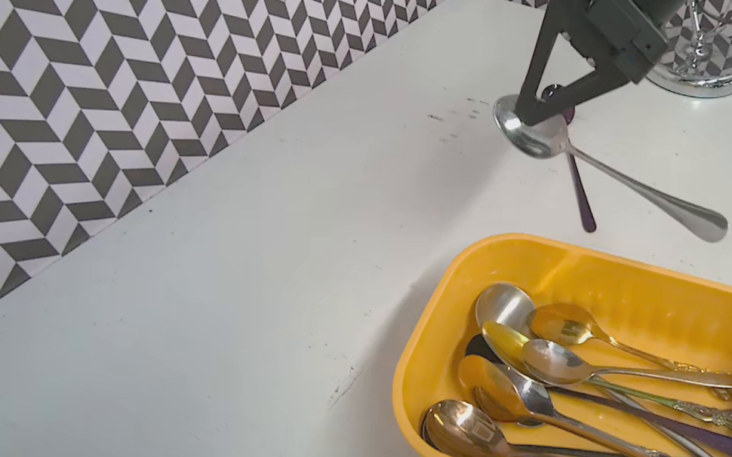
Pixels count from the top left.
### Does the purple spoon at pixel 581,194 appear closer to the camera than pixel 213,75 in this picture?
yes

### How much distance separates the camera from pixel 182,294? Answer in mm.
approx. 474mm

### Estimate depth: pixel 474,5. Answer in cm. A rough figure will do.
approx. 75cm

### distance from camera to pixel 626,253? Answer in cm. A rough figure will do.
approx. 40cm

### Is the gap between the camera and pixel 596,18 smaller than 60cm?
yes

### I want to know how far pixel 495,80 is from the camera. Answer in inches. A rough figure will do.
approx. 24in

